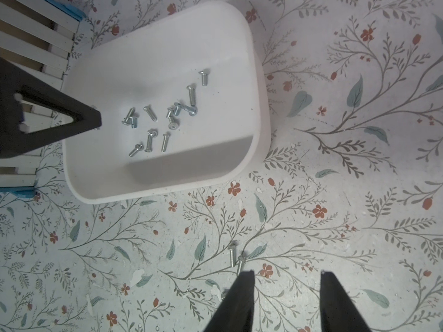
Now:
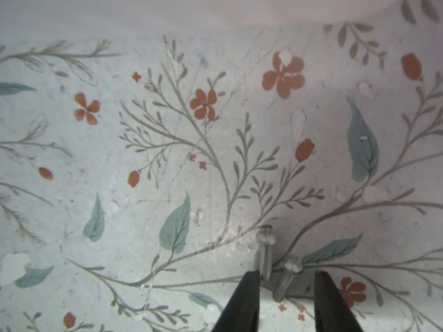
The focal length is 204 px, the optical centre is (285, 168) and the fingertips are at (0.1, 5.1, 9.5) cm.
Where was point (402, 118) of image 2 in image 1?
[271, 198]
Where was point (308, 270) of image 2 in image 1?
[249, 261]
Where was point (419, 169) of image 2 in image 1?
[281, 215]
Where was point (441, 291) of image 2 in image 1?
[300, 265]
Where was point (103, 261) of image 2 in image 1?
[172, 268]
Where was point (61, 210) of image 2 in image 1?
[159, 247]
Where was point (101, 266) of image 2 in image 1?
[171, 271]
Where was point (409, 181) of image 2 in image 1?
[278, 220]
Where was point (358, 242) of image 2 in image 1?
[266, 247]
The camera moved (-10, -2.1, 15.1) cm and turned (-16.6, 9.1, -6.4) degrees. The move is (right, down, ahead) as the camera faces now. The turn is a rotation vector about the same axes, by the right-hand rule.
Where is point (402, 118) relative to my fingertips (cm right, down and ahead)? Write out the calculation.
Match in image 1: (271, 198)
Lens distortion: small
Corrected for the turn = (271, 198) rotated by (16.6, -9.1, 6.4) degrees = (238, 135)
Disparity in x = 238 - 402 = -164 px
Pixels from centre = 238 - 285 = -47 px
Depth = (focal length * move right - pixels from centre * move ahead) / disparity = (204 * (-10) - (-47) * 15.1) / (-164) = (-2040 - (-709.7)) / (-164) = -1330.3 / (-164) = 8.1 cm
Right of the camera: about 4.6 cm
Down from the camera: about -1.8 cm
From the fingertips = (right, down, depth) - fingertips = (4.6, -1.8, 8.1) - (0.1, 5.1, 9.5) = (4.5, -6.9, -1.4) cm
Is that point where the fingertips would close? no
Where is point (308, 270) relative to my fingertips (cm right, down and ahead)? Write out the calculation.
Match in image 1: (249, 261)
Lens distortion: small
Corrected for the turn = (249, 261) rotated by (16.6, -9.1, 6.4) degrees = (212, 193)
Disparity in x = 212 - 308 = -96 px
Pixels from centre = 212 - 285 = -73 px
Depth = (focal length * move right - pixels from centre * move ahead) / disparity = (204 * (-10) - (-73) * 15.1) / (-96) = (-2040 - (-1102.3)) / (-96) = -937.7 / (-96) = 9.8 cm
Right of the camera: about 1.1 cm
Down from the camera: about 4.6 cm
From the fingertips = (right, down, depth) - fingertips = (1.1, 4.6, 9.8) - (0.1, 5.1, 9.5) = (1.0, -0.5, 0.3) cm
Is that point where the fingertips would close? yes
